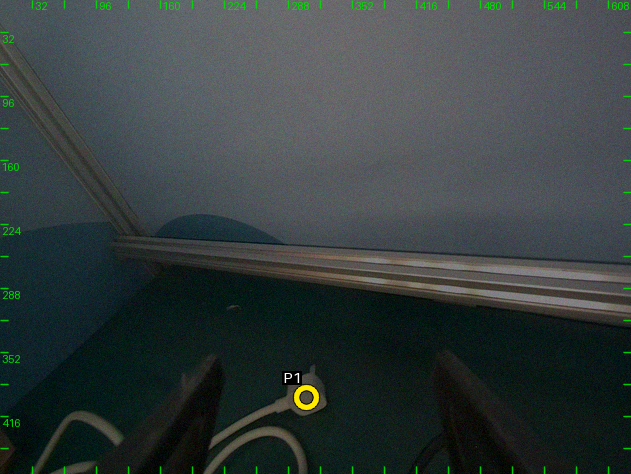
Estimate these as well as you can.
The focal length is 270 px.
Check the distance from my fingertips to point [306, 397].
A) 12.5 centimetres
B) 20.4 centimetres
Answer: B)
